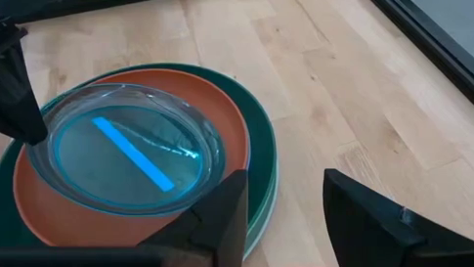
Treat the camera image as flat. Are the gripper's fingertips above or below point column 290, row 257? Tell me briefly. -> In the camera image, the gripper's fingertips are above point column 290, row 257.
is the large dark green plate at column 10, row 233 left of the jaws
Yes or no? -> Yes
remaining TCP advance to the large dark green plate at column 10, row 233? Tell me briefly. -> 10.3 centimetres in the pointing direction.
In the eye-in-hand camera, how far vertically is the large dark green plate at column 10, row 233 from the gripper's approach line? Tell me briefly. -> Looks like 10.6 centimetres down.
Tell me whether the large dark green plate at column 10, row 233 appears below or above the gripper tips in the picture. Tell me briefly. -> The large dark green plate at column 10, row 233 appears below the gripper tips in the picture.
